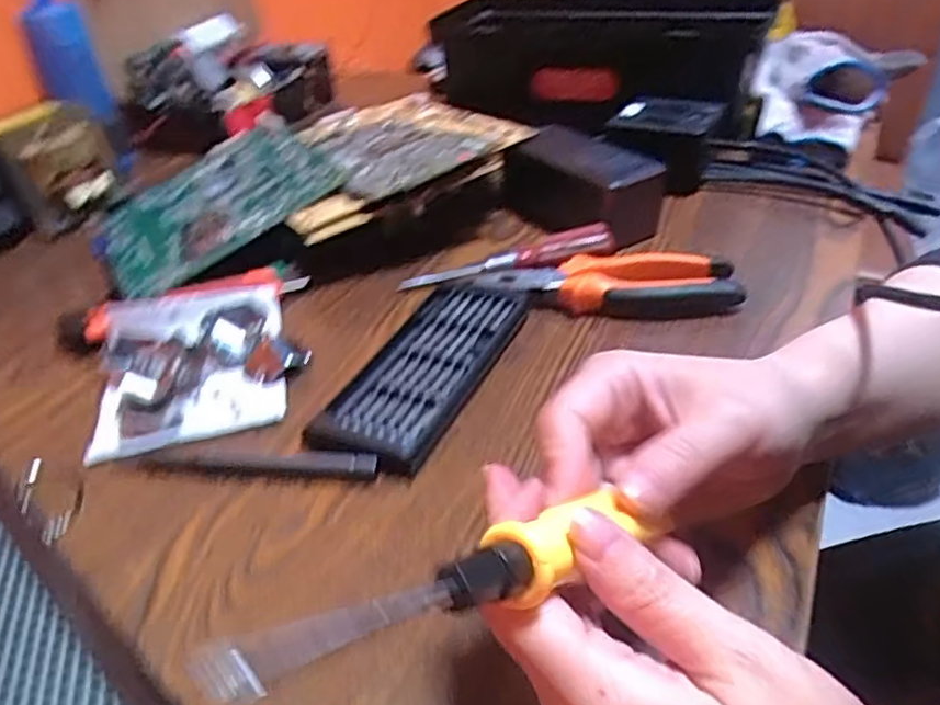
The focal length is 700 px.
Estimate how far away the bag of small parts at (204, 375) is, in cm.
41.3
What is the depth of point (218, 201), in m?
0.544
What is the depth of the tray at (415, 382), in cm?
39.0
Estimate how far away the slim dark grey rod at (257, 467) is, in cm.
34.4
